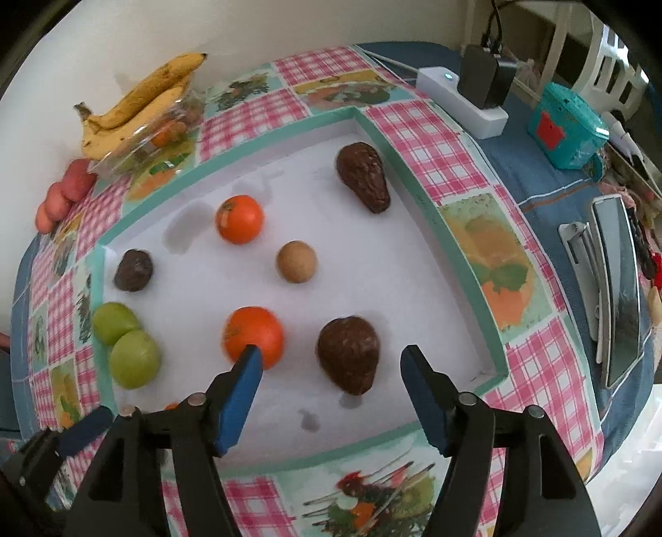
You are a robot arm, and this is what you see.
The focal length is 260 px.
Operator: Give me the depth of the tan round fruit at (297, 261). In cm, please.
Robot: 15.3
Operator: I'd like the distance from the camera to the point at (269, 451). In cm, please.
Robot: 14.1
Operator: What is the depth value of the point at (263, 231), in cm?
Robot: 18.6
Operator: Which is nearest the camera out of the point at (210, 262) and the point at (353, 500)?
Robot: point at (353, 500)
Operator: distance from camera to the point at (370, 169), in cm?
Robot: 16.0
Operator: Give me the range from the camera to the point at (375, 309). In cm, please.
Robot: 16.0
Operator: How far into the scene is the point at (198, 319), counting from the camera, in cm?
Robot: 17.2
Operator: Estimate the real-world distance between the tan round fruit at (297, 261) and the point at (198, 319). In cm, please.
Robot: 9.1
